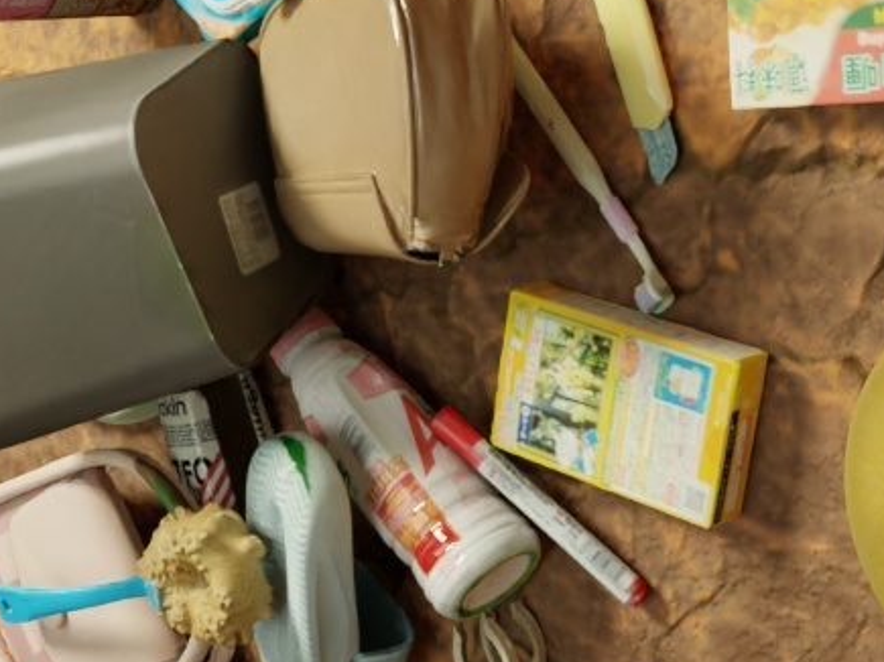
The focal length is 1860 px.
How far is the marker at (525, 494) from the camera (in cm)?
97.6
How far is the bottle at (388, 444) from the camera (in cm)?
102.5
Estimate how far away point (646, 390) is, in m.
0.917
